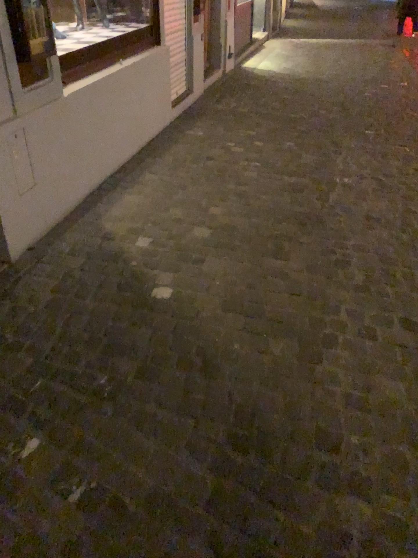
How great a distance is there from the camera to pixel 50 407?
1.58 metres

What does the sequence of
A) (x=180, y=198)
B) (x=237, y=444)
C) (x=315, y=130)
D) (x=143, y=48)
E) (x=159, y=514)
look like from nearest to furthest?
(x=159, y=514), (x=237, y=444), (x=180, y=198), (x=143, y=48), (x=315, y=130)

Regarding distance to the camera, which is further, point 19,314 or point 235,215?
point 235,215

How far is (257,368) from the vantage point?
1.77 metres

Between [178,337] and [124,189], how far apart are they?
1529 mm

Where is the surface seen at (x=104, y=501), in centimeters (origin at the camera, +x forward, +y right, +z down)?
(131, -29, 64)

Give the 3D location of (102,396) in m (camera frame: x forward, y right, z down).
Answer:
(1.62, -0.37, 0.43)

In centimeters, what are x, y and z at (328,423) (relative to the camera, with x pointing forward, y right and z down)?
(157, 41, 50)

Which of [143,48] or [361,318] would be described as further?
[143,48]

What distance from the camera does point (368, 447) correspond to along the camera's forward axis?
1487 millimetres

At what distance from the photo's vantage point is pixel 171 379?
1.70m

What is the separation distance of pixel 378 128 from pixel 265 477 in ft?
13.8

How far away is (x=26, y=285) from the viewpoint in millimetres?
2141

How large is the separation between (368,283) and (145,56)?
2.62 metres

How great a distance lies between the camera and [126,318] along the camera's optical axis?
1970 mm

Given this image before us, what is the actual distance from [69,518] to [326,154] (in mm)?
3437

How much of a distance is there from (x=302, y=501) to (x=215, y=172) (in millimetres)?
2558

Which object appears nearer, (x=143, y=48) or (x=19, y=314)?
(x=19, y=314)

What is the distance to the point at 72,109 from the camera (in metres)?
2.65

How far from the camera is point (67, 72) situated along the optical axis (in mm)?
2867

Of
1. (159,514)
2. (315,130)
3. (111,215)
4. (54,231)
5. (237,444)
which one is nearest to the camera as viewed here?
(159,514)

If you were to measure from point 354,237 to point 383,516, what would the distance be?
1698mm

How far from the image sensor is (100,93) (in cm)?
299
